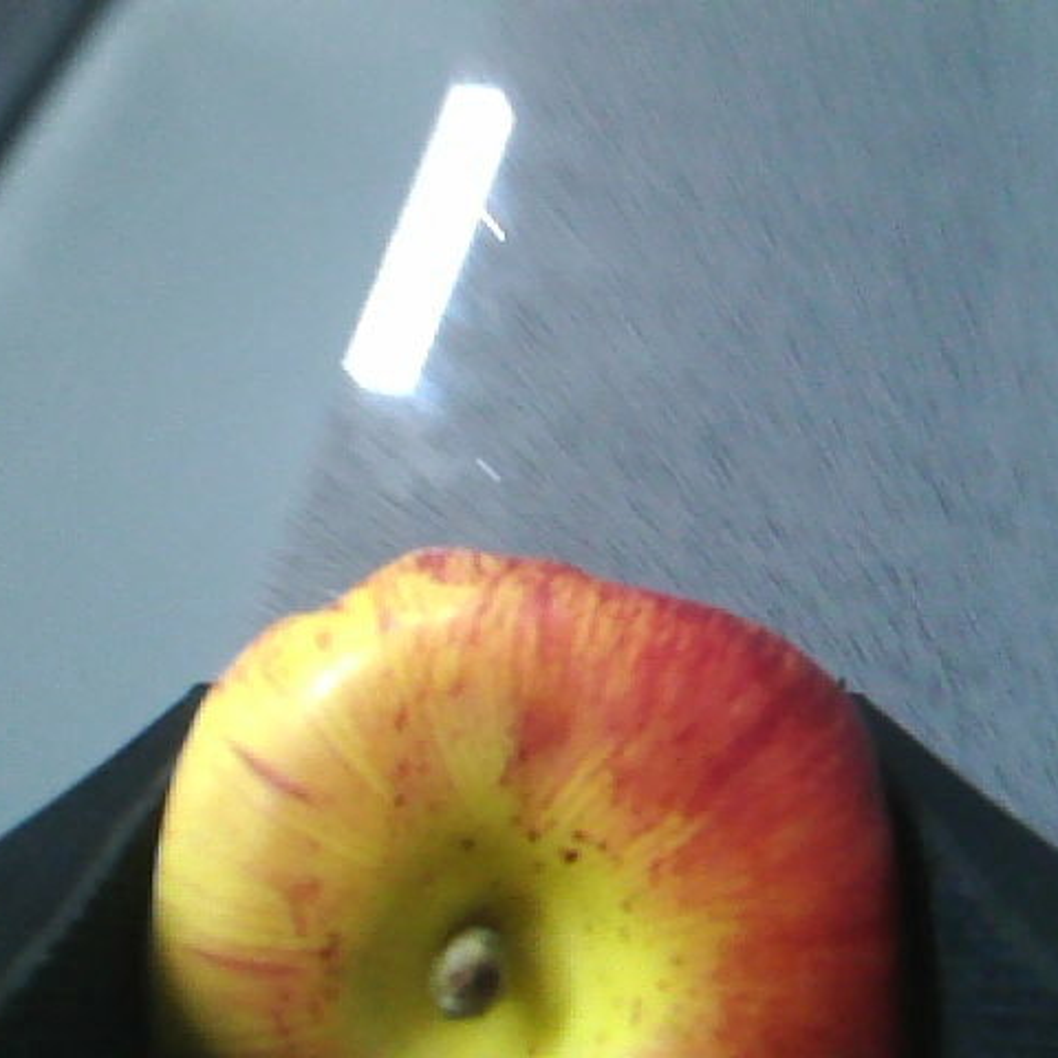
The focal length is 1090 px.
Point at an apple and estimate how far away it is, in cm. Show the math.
Location: (503, 805)
Opposite edges: (168, 803), (882, 803)
Size in pixels = 882 - 168 = 714 px
Real size ≈ 5.8 cm
Distance from the camera = focal length × real size / size in pixels = 1090 × 5.8 / 714 = 8.9 cm
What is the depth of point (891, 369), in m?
0.50
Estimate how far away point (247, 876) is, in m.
0.08
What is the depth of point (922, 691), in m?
0.41
